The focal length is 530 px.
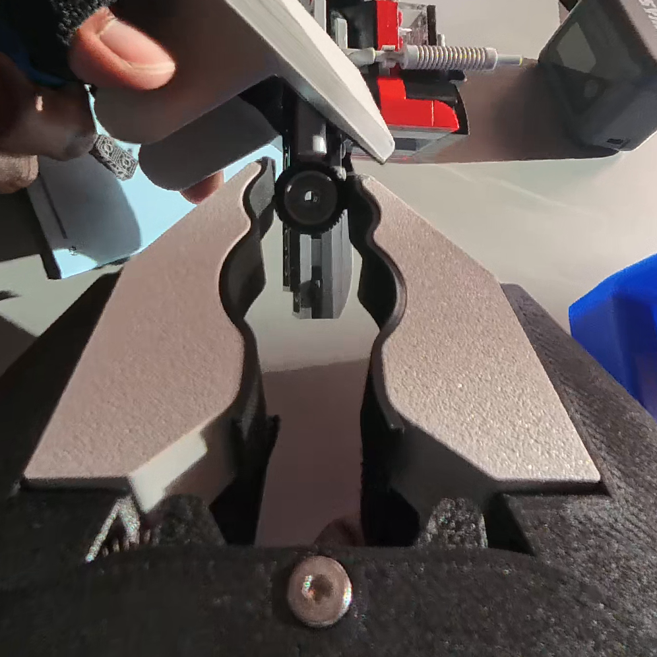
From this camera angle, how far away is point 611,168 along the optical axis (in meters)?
0.29

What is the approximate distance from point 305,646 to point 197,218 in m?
0.08

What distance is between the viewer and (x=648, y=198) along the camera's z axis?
0.938 ft

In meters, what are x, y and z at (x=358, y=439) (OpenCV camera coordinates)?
(0.010, 0.035, 0.194)

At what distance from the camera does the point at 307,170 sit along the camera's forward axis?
0.14 meters

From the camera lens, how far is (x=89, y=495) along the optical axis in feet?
0.22

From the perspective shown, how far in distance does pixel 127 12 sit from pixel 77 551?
130 millimetres

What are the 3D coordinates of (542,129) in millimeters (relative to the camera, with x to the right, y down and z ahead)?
(121, -113, 284)

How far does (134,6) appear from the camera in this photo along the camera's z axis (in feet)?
0.42

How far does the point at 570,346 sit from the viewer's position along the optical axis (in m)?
0.09

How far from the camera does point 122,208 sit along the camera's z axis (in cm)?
19.8

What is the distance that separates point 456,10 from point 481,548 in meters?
0.34

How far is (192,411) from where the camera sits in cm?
7.4

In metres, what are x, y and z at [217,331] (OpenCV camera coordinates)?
(-0.018, 0.000, 0.085)

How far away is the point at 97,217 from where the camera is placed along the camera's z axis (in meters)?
0.19
